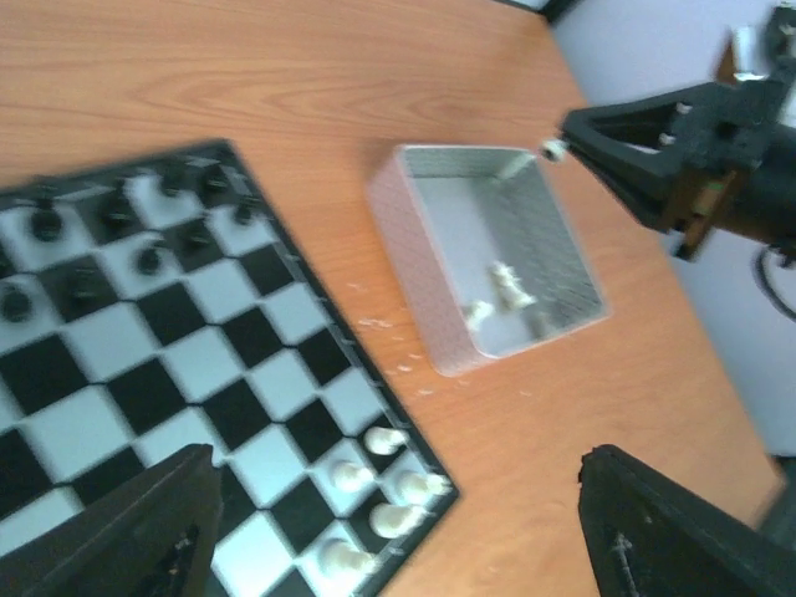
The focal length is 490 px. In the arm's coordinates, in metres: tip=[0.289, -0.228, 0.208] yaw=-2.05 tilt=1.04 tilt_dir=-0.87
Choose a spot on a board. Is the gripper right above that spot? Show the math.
Board: pixel (169, 322)
Spot straight below the gripper: (197, 523)
Error right in the picture: about -0.032 m
Error up in the picture: about 0.096 m
Picture right, in the arm's axes = (cos(yaw), sin(yaw)) = (cos(-2.05), sin(-2.05)) = (-0.461, -0.887)
Picture up, in the arm's axes = (-sin(yaw), cos(yaw)) = (0.887, -0.461)
Move = error right * picture right + error up * picture up = -0.032 * (-0.461, -0.887) + 0.096 * (0.887, -0.461) = (0.100, -0.016) m
New position = tip + move = (0.289, -0.228) + (0.100, -0.016) = (0.389, -0.244) m
Distance to move = sqrt(0.100^2 + (-0.016)^2) = 0.101 m
Lined up (within 0.02 m)? 0.101 >= 0.02, so no
